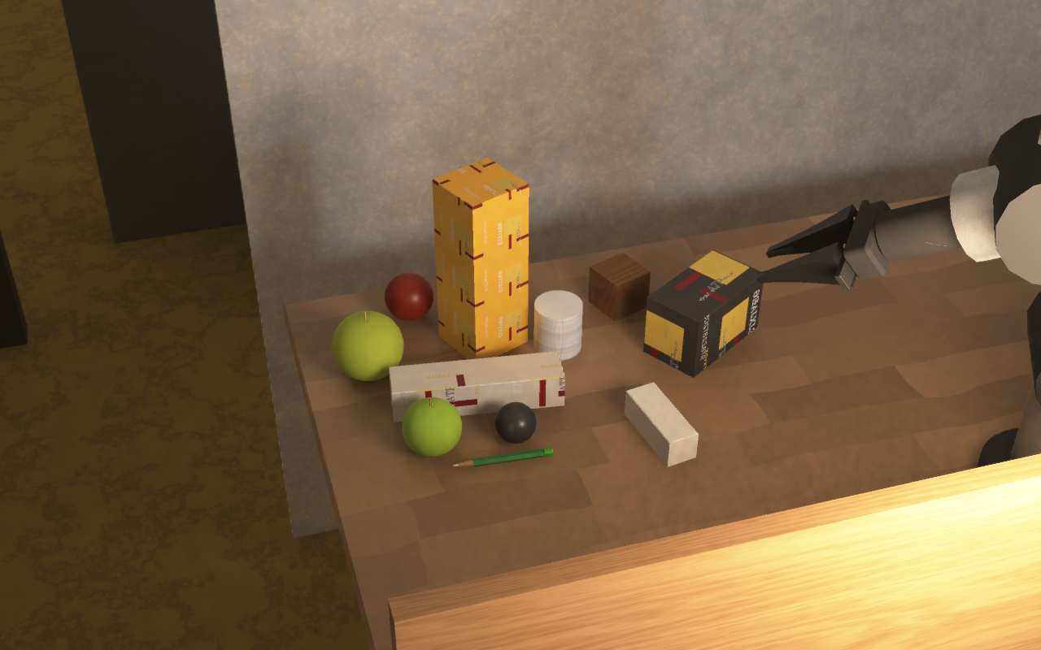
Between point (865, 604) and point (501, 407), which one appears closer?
point (865, 604)

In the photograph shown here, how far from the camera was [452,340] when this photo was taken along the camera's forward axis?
4.889 ft

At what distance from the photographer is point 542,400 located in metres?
1.407

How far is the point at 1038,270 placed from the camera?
1014 mm

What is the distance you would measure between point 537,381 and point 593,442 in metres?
0.087

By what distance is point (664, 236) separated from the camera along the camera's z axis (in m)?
2.104

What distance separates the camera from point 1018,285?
1.595 meters

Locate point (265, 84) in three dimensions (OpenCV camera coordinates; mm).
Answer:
(-338, -320, 1755)

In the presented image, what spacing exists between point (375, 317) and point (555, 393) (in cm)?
21.0

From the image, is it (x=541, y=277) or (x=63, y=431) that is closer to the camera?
(x=541, y=277)

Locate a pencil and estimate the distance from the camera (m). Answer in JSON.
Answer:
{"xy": [507, 457], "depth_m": 1.342}

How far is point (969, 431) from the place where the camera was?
4.544 ft

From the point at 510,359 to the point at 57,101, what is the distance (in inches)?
98.53

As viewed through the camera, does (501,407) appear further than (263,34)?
No

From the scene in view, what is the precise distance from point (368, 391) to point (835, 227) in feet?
1.772

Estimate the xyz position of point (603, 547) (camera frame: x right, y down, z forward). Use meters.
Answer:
(0.079, 0.211, 1.254)

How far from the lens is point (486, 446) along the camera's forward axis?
1.366m

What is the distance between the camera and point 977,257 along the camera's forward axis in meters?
1.065
